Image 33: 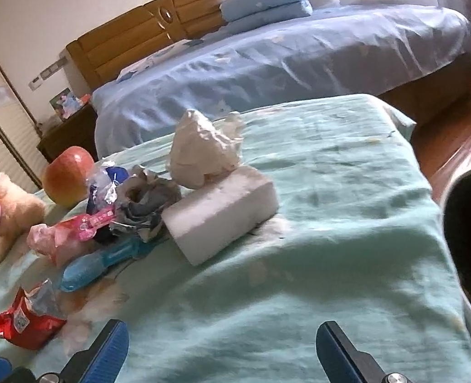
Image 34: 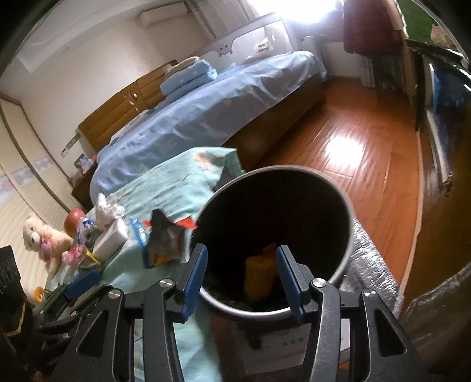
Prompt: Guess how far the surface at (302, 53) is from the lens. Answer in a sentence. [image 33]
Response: The camera is separated from the surface at (302, 53) by 59.2 cm.

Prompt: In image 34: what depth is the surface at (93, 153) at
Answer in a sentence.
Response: The camera sees the surface at (93, 153) at a depth of 178.7 cm.

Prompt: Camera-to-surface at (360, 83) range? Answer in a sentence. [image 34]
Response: The surface at (360, 83) lies at roughly 139.6 cm from the camera.

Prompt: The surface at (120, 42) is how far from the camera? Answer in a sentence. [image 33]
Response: The surface at (120, 42) is at a depth of 203.9 cm.

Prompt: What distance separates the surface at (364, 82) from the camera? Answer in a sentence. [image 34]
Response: Measured from the camera, the surface at (364, 82) is 130.7 cm away.

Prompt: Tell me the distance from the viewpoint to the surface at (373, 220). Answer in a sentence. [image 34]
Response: The surface at (373, 220) sits 56.2 cm from the camera.

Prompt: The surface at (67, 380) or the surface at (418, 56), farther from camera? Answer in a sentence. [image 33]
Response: Between the surface at (67, 380) and the surface at (418, 56), the object deeper in the scene is the surface at (418, 56).

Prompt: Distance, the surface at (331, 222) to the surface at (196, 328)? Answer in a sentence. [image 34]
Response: The actual distance between the surface at (331, 222) and the surface at (196, 328) is close to 20.7 cm.

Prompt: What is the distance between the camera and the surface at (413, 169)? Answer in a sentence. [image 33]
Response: The range from the camera to the surface at (413, 169) is 19.4 cm.

